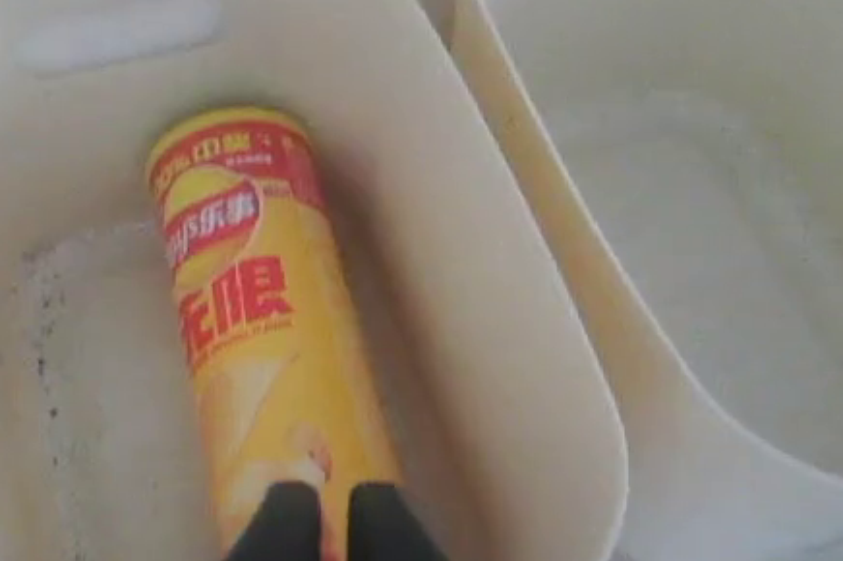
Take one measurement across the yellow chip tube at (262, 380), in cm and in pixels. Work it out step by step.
True size ≈ 6.4 cm
Opposite edges: (194, 394), (368, 359)
Size in pixels = √((368 − 194)² + (394 − 359)²) = 177 px
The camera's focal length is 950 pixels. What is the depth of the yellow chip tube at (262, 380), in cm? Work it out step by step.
Depth = focal length × true size ÷ size in pixels = 950 × 6.4 ÷ 177 = 34.4 cm
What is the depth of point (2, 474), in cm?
33.0
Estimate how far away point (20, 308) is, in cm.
41.1
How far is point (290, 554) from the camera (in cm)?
9.5
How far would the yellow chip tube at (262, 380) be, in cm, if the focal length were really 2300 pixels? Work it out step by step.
Depth = focal length × true size ÷ size in pixels = 2300 × 6.4 ÷ 177 = 83.2 cm
